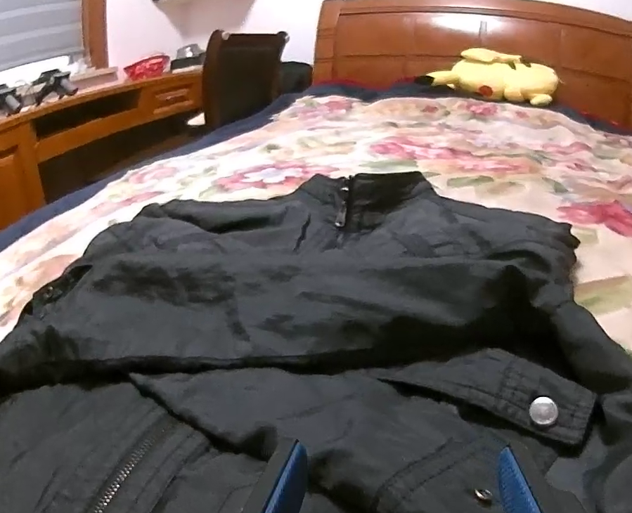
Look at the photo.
From where the picture was taken, the surface at (480, 95) is about 1.43 m away.
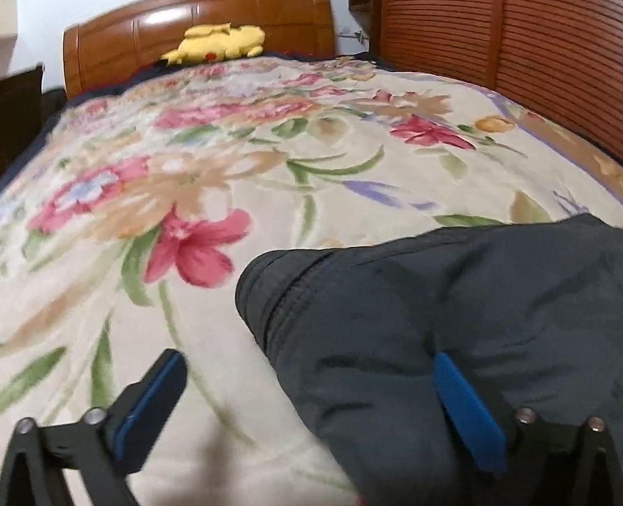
From where the picture was taken, the surface at (435, 139) is about 0.39 m away.
